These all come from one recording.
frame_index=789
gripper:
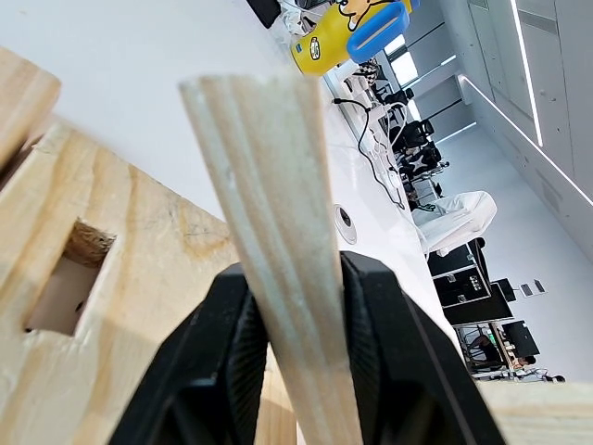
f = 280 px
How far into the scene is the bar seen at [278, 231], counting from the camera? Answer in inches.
2.6
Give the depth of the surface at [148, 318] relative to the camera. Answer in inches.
3.8
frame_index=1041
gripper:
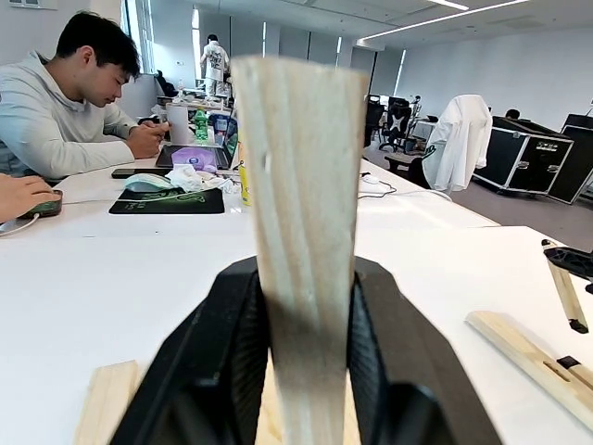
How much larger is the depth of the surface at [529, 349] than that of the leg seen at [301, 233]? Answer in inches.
11.7
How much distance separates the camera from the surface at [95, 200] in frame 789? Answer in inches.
3.8
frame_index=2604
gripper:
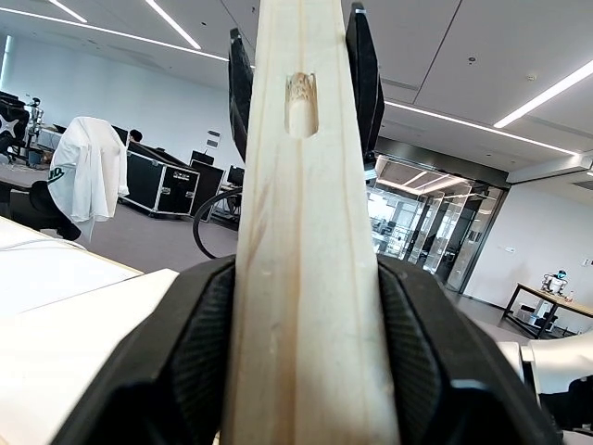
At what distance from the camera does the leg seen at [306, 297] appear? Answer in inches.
2.9
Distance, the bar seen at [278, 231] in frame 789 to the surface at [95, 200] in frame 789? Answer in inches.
2.9
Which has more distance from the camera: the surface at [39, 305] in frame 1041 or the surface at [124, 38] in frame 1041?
surface at [124, 38] in frame 1041
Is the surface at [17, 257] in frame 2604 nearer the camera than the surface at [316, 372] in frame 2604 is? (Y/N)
N
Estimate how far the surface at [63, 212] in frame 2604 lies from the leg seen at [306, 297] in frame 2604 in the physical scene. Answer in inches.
85.8
